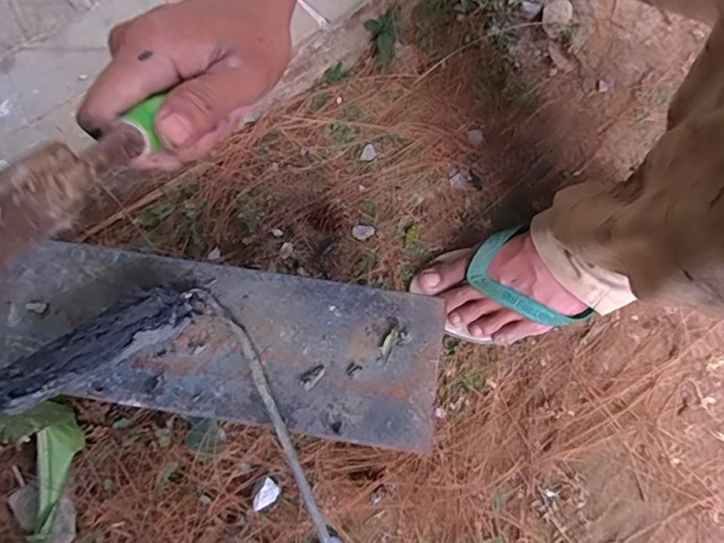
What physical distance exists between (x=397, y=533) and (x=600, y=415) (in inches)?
8.82

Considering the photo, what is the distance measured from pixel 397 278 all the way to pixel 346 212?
0.306ft

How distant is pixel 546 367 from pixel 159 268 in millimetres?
373

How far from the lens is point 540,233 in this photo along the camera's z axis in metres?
0.482

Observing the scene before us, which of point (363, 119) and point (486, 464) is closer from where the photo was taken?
point (486, 464)

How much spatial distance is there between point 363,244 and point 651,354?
0.311 m

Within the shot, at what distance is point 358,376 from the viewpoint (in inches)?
12.81

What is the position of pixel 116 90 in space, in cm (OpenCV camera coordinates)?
(-11.4, -8.4, 23.9)

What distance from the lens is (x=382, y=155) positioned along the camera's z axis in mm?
586

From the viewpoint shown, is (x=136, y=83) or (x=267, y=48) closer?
(x=136, y=83)

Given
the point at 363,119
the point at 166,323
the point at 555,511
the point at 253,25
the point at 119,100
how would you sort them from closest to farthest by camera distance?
the point at 119,100 < the point at 253,25 < the point at 166,323 < the point at 555,511 < the point at 363,119

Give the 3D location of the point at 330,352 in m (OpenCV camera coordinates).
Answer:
(-0.020, 0.053, 0.331)

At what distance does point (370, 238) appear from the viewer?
1.837ft

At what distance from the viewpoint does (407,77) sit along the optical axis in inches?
24.24

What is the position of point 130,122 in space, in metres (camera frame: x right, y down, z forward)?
(-0.104, -0.067, 0.232)

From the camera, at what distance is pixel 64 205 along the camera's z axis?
19.3 centimetres

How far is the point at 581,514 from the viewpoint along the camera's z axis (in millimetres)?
465

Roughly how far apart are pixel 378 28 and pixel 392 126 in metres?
0.118

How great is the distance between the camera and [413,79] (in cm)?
61.4

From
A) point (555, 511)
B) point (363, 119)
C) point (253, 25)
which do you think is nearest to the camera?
point (253, 25)

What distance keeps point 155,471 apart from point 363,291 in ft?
0.984

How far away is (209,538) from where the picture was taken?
0.473 metres

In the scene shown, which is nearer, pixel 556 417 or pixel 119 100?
pixel 119 100
